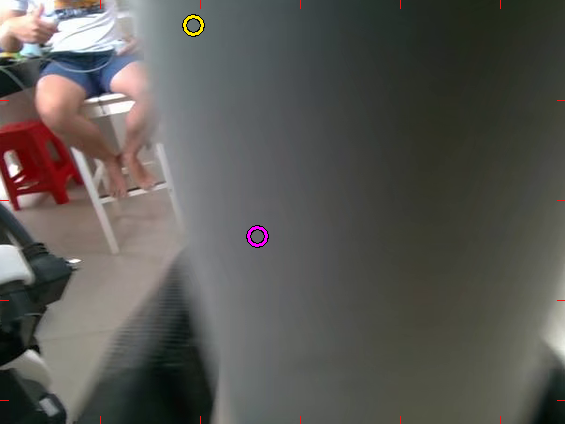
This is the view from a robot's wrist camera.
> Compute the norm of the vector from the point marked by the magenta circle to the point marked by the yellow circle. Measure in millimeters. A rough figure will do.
approx. 31mm
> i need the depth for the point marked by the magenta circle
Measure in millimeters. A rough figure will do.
approx. 60mm
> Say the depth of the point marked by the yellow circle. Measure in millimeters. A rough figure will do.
approx. 50mm
